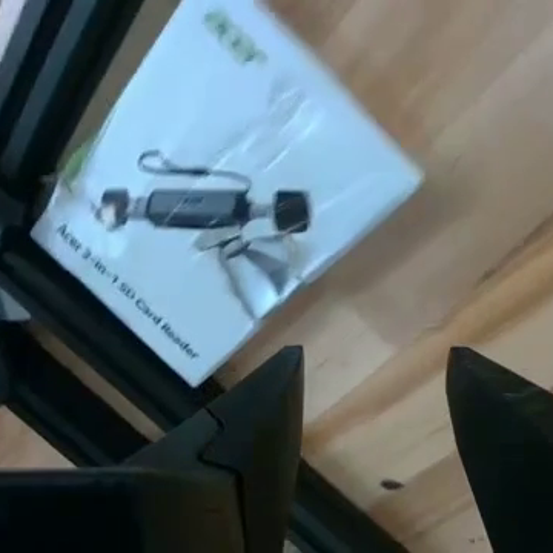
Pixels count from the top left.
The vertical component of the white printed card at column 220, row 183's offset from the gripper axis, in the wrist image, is 3.1 cm up.
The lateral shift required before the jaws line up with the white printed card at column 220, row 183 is 4.4 cm left.
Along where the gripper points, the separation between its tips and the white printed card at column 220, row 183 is 5.6 cm.
